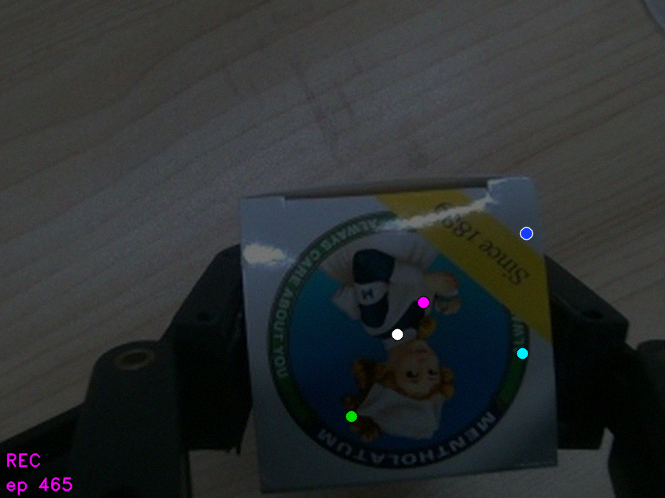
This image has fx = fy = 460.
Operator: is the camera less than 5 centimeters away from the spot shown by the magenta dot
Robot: no
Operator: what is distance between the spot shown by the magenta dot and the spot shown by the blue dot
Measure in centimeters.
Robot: 1.8 centimeters
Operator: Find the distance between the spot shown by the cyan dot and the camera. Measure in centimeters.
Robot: 6.7 centimeters
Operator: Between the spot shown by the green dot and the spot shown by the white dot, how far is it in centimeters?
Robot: 1.4 centimeters
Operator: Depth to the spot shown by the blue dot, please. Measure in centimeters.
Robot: 6.7 centimeters
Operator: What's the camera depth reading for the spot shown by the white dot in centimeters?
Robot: 6.6 centimeters
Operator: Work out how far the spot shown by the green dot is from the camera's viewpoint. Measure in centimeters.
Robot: 6.6 centimeters
